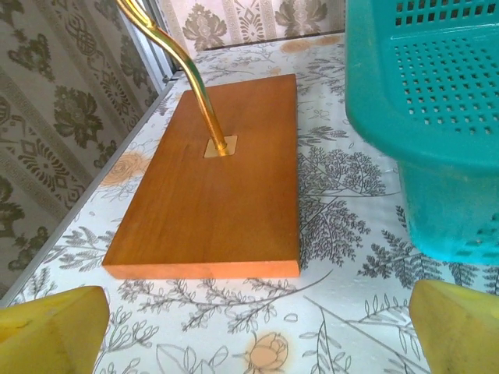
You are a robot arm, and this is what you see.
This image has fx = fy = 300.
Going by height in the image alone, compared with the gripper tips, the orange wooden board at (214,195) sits higher.
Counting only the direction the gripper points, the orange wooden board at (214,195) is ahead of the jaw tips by 11.3 cm.
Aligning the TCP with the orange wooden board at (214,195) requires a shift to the left.
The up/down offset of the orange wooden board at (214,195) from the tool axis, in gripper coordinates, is 2.3 cm down.
